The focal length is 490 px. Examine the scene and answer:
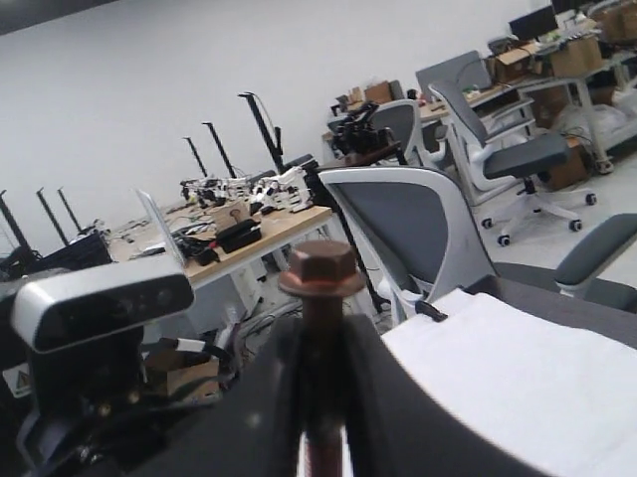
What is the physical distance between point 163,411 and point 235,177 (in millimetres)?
3225

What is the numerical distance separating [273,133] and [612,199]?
1.937 m

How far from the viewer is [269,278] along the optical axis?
3.640 meters

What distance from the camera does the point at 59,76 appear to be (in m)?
4.196

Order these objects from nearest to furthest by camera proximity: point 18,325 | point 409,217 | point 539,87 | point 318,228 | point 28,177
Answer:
1. point 18,325
2. point 409,217
3. point 318,228
4. point 539,87
5. point 28,177

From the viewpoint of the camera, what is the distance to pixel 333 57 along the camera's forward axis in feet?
16.143

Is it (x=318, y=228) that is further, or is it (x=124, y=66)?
(x=124, y=66)

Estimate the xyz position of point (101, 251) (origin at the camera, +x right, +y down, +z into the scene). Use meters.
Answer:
(-0.890, 0.147, 1.997)

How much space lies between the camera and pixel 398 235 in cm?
124.7

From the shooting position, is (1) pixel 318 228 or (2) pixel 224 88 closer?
(1) pixel 318 228

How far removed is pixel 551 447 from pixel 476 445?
0.527 m

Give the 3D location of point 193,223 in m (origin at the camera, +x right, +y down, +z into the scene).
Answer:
(-0.752, 0.044, 2.907)

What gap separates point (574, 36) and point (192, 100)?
316.9 centimetres

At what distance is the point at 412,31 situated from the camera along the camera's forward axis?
5.107 m

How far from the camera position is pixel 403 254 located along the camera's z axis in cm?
131.1

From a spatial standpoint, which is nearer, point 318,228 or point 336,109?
point 318,228

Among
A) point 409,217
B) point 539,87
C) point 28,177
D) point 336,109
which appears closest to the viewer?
point 409,217

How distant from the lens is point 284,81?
4.827 m

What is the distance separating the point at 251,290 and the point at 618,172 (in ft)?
8.153

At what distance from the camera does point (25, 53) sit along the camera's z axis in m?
4.081

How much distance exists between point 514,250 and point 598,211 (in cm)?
50.8

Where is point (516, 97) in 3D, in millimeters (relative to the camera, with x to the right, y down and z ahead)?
(1412, -850, 3535)

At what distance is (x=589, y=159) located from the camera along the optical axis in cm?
320.1
